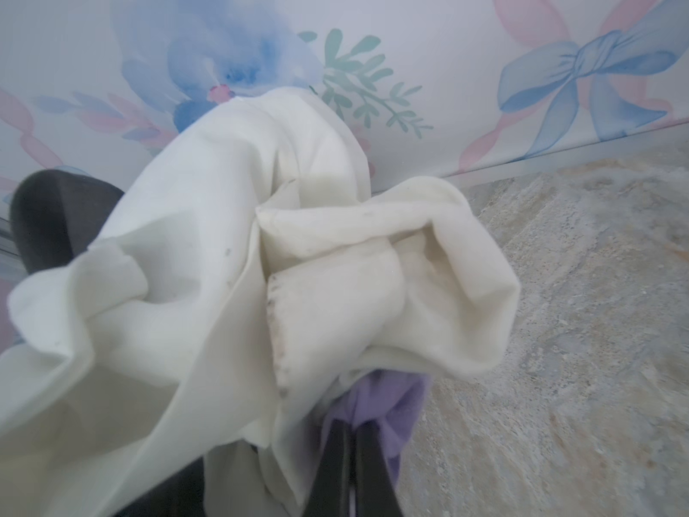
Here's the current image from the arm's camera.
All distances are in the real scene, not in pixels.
The distance of the spot at (466, 394) from the spot at (538, 267) is about 12.0 cm.
The camera's distance to the spot at (76, 97) comes out to 25.5 cm.
The direct distance between the spot at (76, 97) and the spot at (564, 454) works out to 46.3 cm.
Looking at the spot at (564, 454) and the spot at (82, 299), what sits nearer the lens is the spot at (82, 299).
